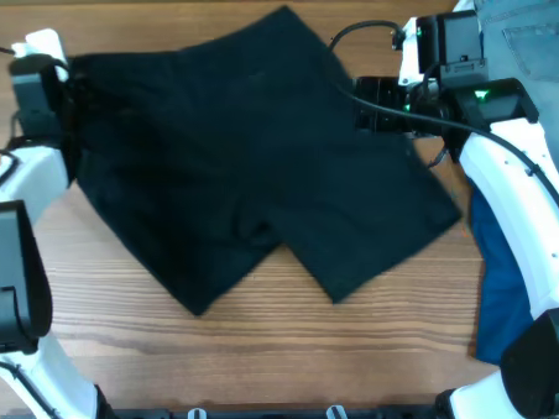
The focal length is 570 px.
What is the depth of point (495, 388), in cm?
57.3
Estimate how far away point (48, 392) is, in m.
0.593
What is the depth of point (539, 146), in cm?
50.1
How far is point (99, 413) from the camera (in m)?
0.693
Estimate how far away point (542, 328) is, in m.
0.426
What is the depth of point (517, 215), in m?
0.479
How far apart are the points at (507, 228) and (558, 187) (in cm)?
5.3
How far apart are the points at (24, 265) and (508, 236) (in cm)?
42.4
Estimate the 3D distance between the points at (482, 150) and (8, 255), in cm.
42.9
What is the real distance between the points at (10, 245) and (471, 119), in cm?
42.6
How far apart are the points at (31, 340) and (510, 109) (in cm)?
48.6
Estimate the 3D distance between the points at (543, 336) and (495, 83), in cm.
25.1
